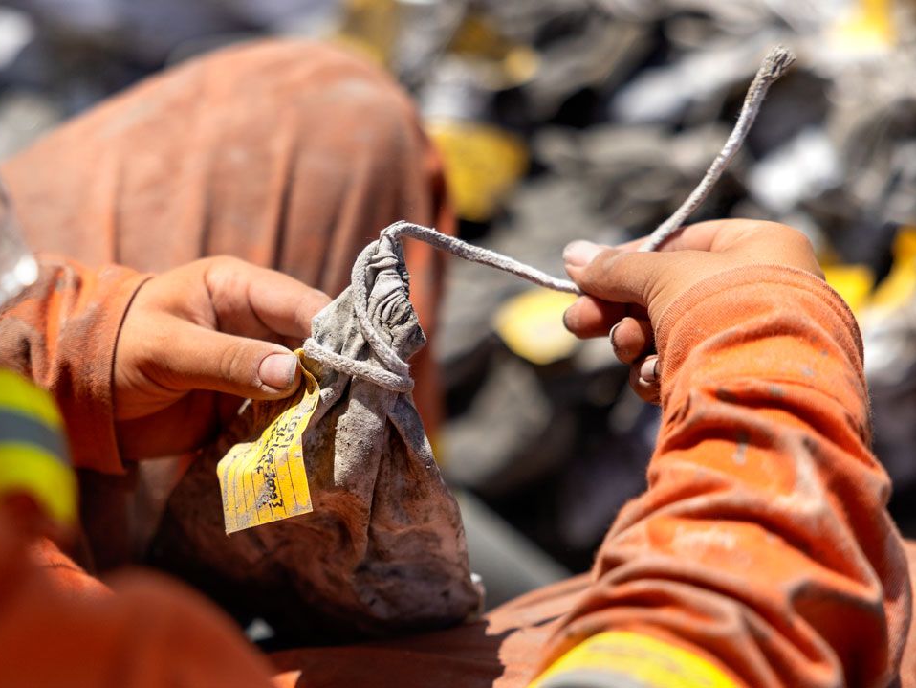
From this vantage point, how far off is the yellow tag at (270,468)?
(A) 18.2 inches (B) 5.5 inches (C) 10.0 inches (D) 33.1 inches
A

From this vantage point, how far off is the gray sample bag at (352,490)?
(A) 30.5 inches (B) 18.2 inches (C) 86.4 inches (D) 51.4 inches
B

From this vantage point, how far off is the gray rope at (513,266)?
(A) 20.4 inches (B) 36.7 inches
A

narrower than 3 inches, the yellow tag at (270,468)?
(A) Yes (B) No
A

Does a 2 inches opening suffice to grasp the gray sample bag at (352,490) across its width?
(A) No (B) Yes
A

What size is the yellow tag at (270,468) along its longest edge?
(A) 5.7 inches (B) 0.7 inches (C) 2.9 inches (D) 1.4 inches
C

